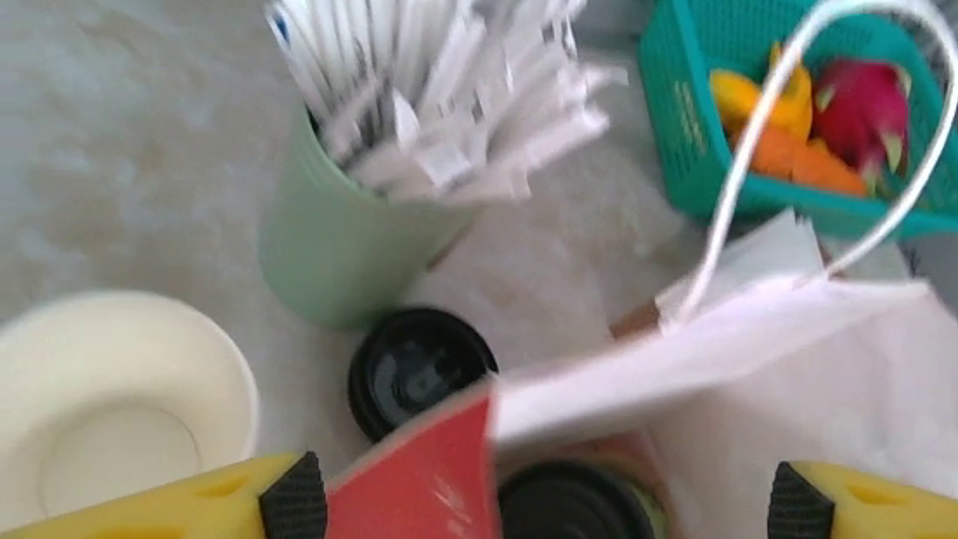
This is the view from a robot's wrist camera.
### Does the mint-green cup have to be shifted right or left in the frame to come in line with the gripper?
right

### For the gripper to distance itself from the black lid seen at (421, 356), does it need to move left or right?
right

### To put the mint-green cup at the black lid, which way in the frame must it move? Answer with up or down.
down

